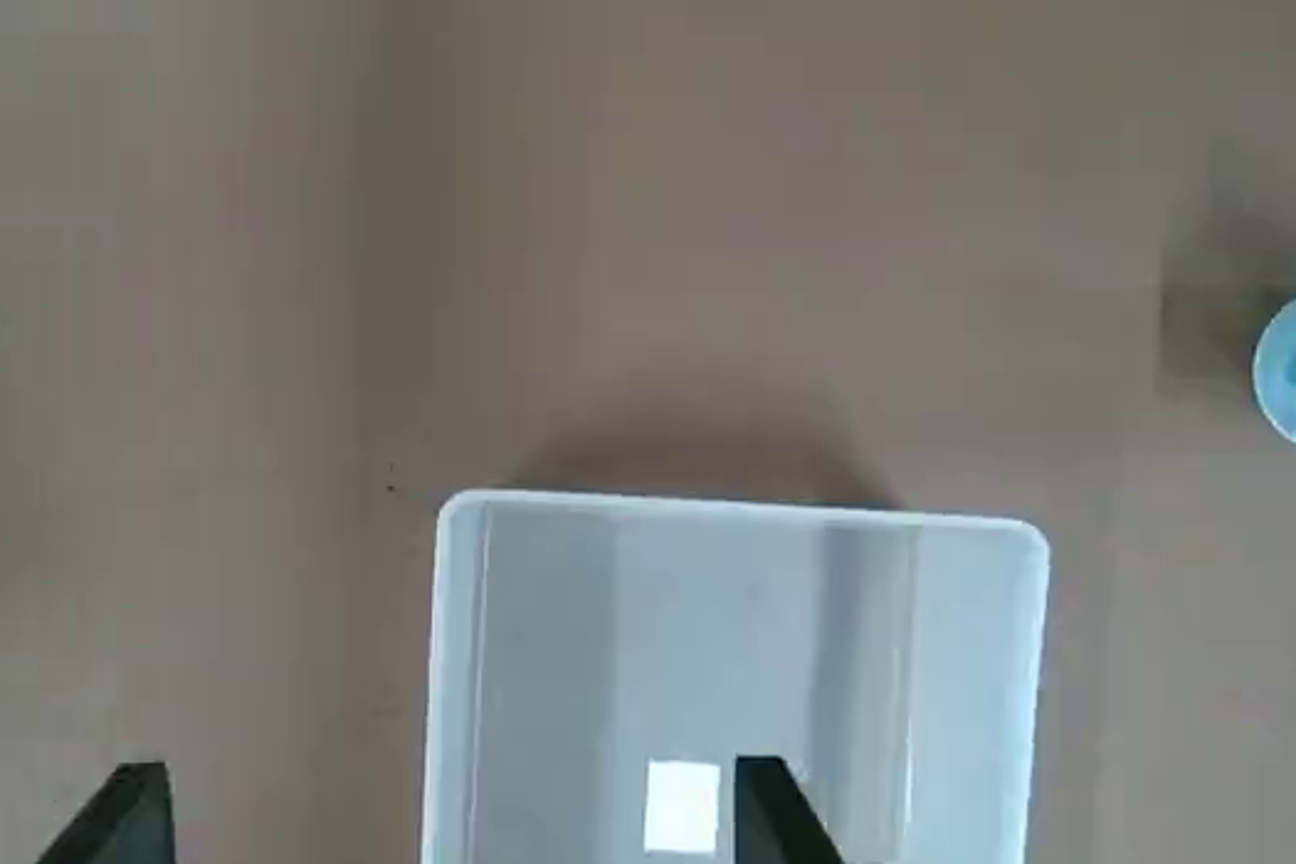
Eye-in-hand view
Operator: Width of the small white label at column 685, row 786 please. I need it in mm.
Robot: 36 mm.
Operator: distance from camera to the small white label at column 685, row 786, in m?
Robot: 0.473 m.
